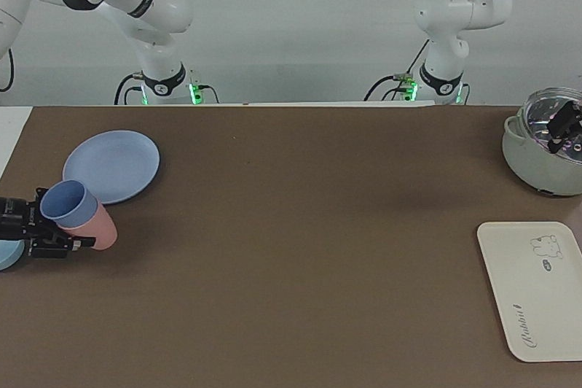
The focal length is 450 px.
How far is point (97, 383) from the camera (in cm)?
82.0
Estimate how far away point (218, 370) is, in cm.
83.9
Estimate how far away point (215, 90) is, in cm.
197.9
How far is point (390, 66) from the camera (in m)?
1.933
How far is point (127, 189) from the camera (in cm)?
106.5
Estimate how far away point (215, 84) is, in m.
1.956
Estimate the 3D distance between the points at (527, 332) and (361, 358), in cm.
33.4
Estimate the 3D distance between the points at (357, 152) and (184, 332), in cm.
59.9
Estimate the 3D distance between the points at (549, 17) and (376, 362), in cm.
159.7
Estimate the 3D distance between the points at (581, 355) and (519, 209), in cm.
33.7
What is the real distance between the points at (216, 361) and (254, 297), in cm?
14.2
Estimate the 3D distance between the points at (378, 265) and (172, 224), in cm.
47.2
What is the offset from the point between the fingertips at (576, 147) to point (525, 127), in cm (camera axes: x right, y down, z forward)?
5.4, -7.4, 28.5
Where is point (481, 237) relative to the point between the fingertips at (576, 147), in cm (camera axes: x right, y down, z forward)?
-6.0, 17.6, 25.5
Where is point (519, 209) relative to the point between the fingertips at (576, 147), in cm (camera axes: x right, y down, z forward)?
5.1, 11.6, 30.6
